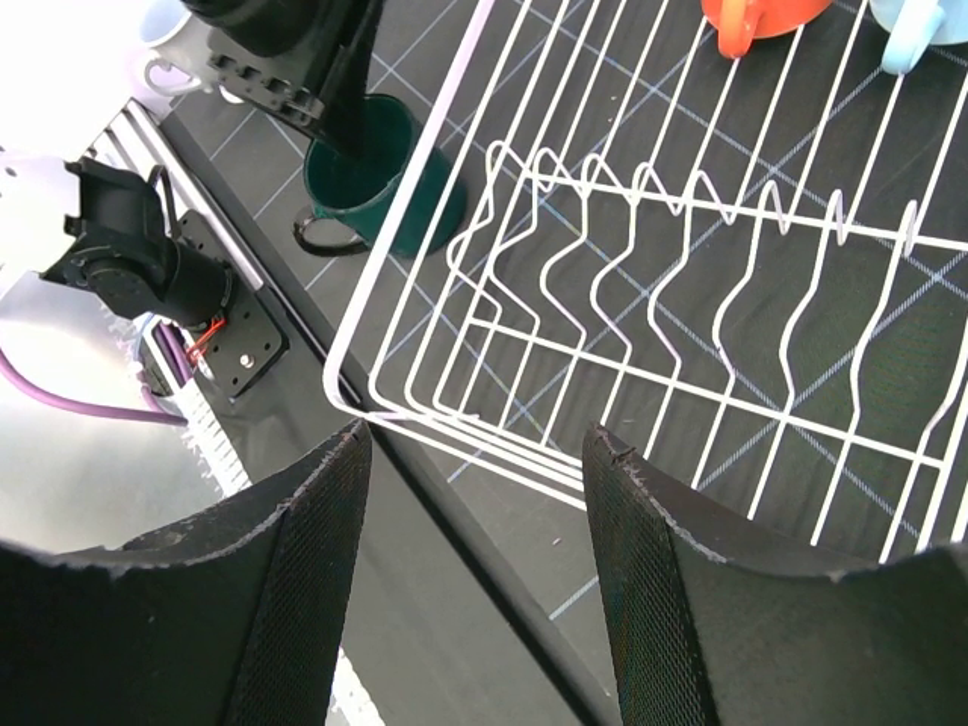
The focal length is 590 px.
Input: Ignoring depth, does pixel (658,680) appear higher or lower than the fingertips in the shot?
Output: Lower
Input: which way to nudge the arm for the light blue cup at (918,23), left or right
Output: Right
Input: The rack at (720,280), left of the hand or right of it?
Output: Right
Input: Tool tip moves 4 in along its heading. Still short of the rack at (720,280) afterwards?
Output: Yes
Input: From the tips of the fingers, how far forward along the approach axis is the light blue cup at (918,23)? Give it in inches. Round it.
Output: 9 in
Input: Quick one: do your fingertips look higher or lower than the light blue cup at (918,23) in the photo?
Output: Lower
